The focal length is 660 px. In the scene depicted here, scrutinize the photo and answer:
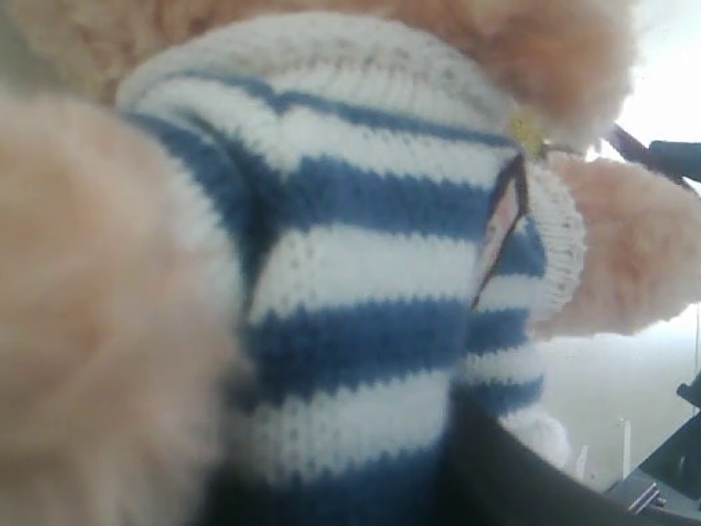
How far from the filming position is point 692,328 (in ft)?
2.720

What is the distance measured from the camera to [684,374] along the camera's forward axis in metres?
0.796

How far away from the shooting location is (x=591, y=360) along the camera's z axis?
1.789 feet

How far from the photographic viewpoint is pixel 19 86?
169 mm

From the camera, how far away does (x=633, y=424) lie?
635 mm

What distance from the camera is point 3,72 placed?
0.166 m

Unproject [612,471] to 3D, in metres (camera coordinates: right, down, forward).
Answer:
(0.225, 0.180, 0.585)

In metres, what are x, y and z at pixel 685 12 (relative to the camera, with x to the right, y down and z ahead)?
(0.393, -0.294, 0.791)

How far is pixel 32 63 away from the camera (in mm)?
172

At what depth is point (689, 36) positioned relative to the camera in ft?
2.640

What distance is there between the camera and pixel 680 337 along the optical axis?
0.780m
